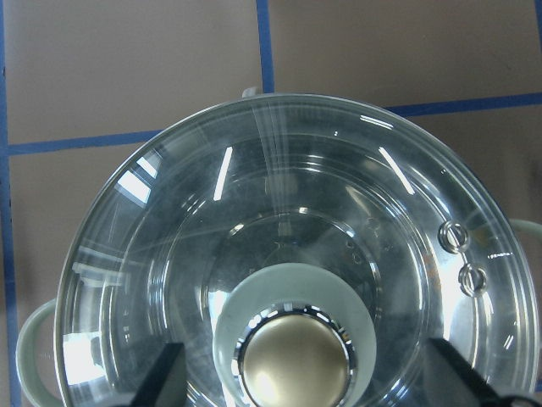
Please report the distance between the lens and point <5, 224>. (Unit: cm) 34.3 cm
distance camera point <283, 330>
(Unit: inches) 5.5 in
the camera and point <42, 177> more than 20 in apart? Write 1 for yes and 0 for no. 0
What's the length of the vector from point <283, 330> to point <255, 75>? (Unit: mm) 253 mm
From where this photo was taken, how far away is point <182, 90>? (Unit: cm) 34.2 cm
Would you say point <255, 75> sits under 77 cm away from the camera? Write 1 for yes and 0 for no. 1
